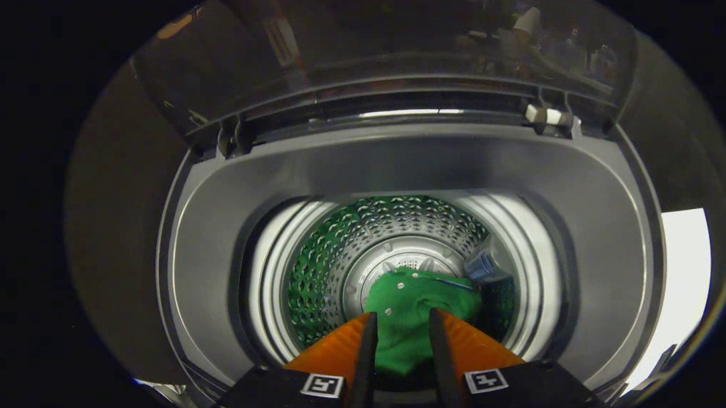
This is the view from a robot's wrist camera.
depth to pixel 231,143 ... 158mm
camera depth of pixel 301,124 ... 158mm
nearest pick (pixel 222,216, pixel 226,118) ... pixel 226,118
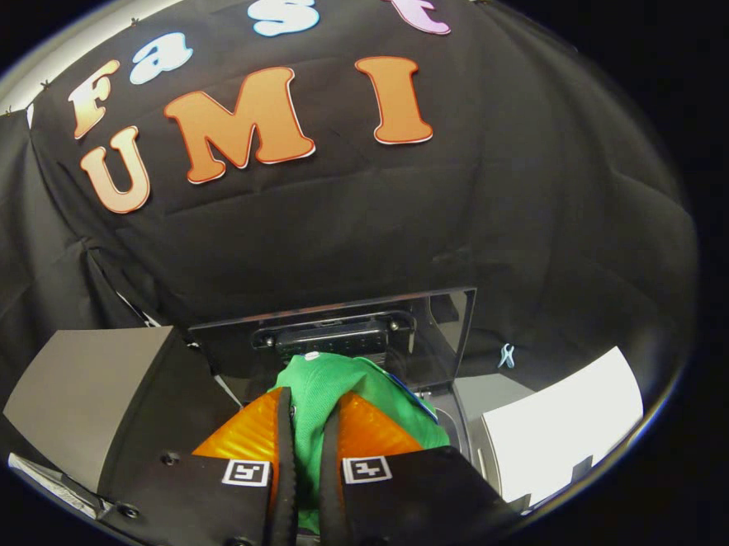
depth to the small pale clip at 506,354 ... 1119mm
camera depth of pixel 445,209 ... 741mm
nearest pick (the green cloth garment at 324,384, pixel 499,192) ... the green cloth garment at 324,384
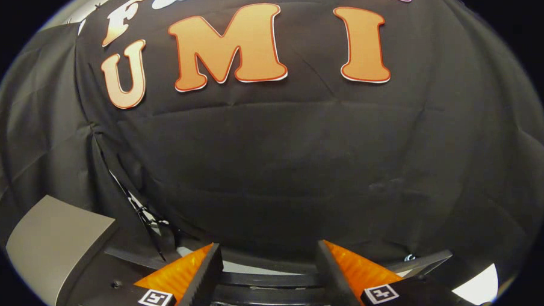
depth to pixel 201,240 ... 987mm
camera depth of pixel 283,29 ... 462mm
nearest pick (pixel 333,90, pixel 379,289) ... pixel 379,289
